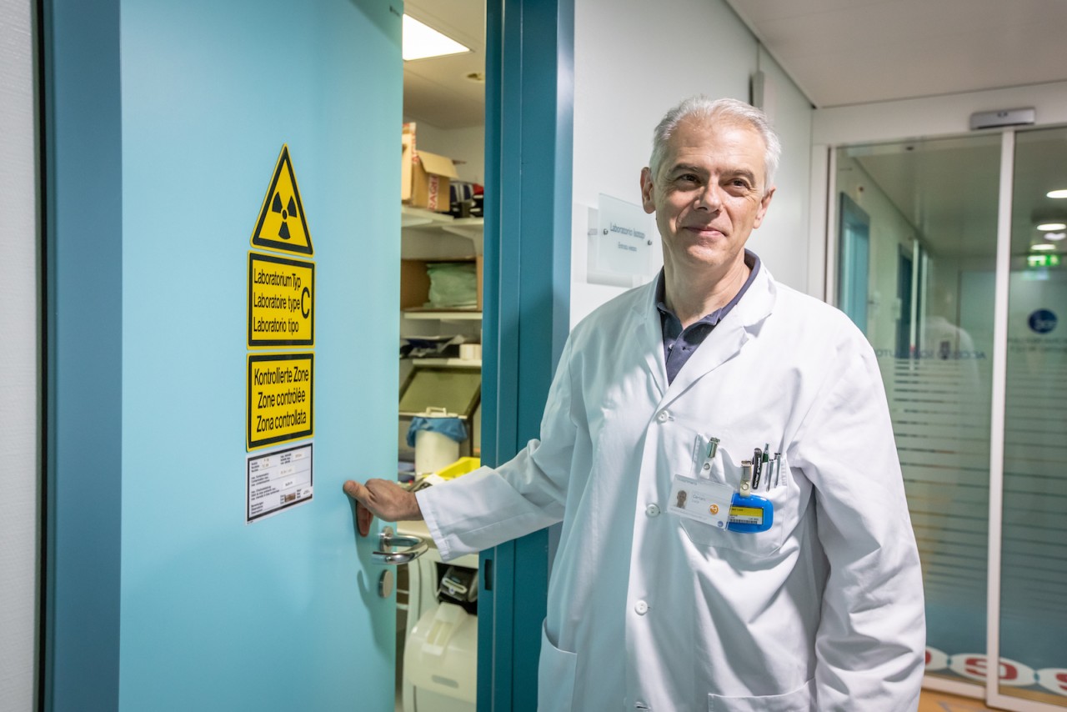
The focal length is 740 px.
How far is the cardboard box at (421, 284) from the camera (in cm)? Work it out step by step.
Edges: (400, 284), (482, 283)
Physical size: about 39.2 cm
Size in pixels = sqrt((482 - 400)^2 + (284 - 283)^2) = 82 px
Depth = focal length * physical size / size in pixels = 740 * 39.2 / 82 = 353.8 cm
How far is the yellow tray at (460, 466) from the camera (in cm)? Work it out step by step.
Edges: (438, 476), (480, 458)
Physical size: about 16.6 cm
Size in pixels = sqrt((480 - 438)^2 + (476 - 458)^2) = 46 px
Depth = focal length * physical size / size in pixels = 740 * 16.6 / 46 = 267.0 cm
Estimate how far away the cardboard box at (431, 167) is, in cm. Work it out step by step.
Edges: (415, 122), (414, 206)
Physical size: about 34.7 cm
Size in pixels = sqrt((415 - 414)^2 + (206 - 122)^2) = 84 px
Depth = focal length * physical size / size in pixels = 740 * 34.7 / 84 = 305.7 cm
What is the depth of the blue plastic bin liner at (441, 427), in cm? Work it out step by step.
Edges: (406, 433), (466, 428)
Physical size: about 24.5 cm
Size in pixels = sqrt((466 - 406)^2 + (433 - 428)^2) = 60 px
Depth = focal length * physical size / size in pixels = 740 * 24.5 / 60 = 302.2 cm
